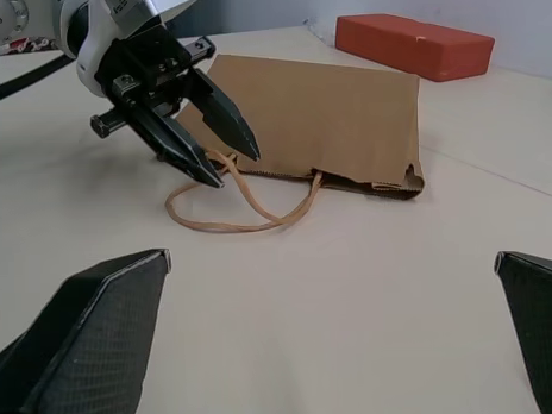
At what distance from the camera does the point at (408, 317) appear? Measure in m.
0.22 meters
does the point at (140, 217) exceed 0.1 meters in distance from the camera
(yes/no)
yes
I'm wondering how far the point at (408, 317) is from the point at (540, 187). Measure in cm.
20 centimeters
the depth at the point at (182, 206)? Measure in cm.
31 centimeters
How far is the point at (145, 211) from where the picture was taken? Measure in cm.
30 centimeters
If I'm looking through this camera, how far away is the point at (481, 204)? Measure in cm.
33 centimeters
